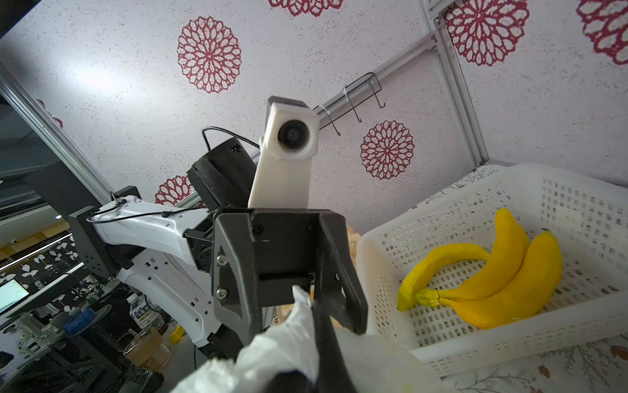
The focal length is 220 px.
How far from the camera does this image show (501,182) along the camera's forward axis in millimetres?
411

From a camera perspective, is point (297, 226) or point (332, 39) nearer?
point (297, 226)

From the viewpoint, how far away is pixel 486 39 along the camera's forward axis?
1.625 ft

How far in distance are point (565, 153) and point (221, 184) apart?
0.674m

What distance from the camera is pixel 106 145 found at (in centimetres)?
63.9

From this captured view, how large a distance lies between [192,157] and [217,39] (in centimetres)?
30.8

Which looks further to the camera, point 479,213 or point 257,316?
point 479,213

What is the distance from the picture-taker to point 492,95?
552mm

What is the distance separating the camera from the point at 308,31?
585mm

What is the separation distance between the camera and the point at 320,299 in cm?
14.8

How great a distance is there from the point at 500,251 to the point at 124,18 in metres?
0.934

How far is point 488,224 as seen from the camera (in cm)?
43.8

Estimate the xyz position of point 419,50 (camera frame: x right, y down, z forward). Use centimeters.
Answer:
(29.1, -35.5, 59.1)

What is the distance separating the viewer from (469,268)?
0.405 metres

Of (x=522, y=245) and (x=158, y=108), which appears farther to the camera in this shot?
(x=158, y=108)

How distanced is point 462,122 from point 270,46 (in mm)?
596

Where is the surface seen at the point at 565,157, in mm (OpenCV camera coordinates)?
(540, -69, 464)

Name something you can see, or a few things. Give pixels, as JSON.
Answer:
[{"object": "white basket", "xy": [577, 190]}]
